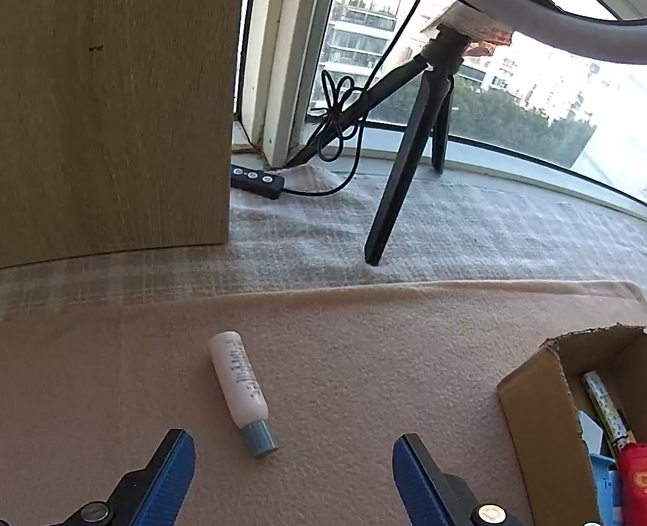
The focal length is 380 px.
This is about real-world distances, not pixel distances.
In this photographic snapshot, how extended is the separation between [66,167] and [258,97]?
0.184 metres

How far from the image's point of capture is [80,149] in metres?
0.201

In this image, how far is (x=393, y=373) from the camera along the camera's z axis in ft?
0.775

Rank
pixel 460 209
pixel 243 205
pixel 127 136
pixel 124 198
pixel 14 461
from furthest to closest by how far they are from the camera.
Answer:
pixel 460 209
pixel 243 205
pixel 124 198
pixel 127 136
pixel 14 461

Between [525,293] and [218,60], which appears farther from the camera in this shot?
[525,293]

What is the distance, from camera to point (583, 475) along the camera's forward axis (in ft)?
0.495

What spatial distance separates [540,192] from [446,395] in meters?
0.416

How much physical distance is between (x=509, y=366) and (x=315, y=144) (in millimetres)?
255

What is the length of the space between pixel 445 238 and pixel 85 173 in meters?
0.307

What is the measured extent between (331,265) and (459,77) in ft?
1.032

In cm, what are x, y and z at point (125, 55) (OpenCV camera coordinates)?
(-10.9, -12.9, 17.7)

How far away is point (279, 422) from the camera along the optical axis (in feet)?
0.650

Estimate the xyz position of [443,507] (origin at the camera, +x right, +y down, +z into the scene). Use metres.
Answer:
(0.029, 0.054, 0.071)

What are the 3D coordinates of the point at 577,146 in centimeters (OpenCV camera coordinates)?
(42.9, -21.9, 52.0)

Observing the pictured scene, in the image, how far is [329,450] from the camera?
7.61 inches

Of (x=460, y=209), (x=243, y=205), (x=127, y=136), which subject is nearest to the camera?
(x=127, y=136)

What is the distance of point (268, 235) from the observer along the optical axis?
29.9 cm

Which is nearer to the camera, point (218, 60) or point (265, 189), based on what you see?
point (218, 60)

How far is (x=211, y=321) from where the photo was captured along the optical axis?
0.232 m

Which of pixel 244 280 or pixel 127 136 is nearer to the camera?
pixel 127 136

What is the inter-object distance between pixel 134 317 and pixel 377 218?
0.192m

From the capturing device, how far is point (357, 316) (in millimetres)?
260

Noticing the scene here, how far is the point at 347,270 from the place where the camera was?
0.289 metres
